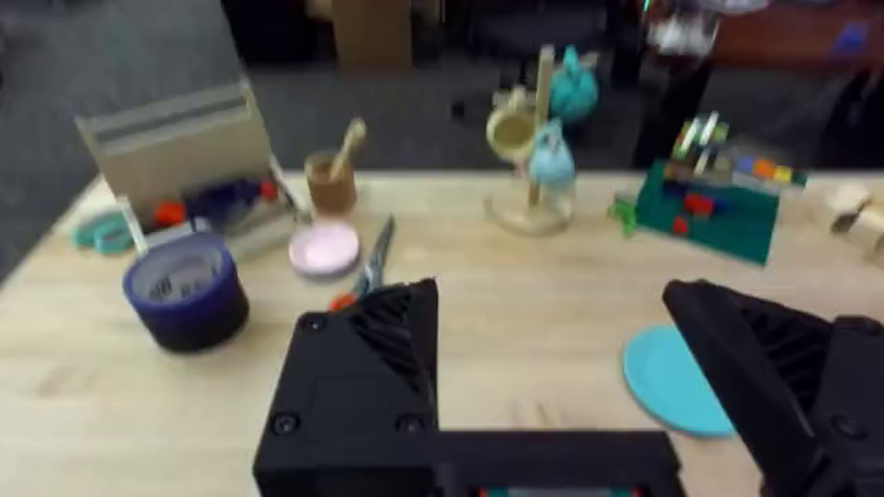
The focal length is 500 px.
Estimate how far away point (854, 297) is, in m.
0.53
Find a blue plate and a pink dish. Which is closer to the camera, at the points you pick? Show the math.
Blue plate: pixel (670, 388), depth ≈ 45.1 cm
Pink dish: pixel (323, 246), depth ≈ 59.1 cm
Comparison: 45.1 < 59.1
Closer to the camera: blue plate
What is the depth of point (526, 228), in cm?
61.6
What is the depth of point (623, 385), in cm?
45.8
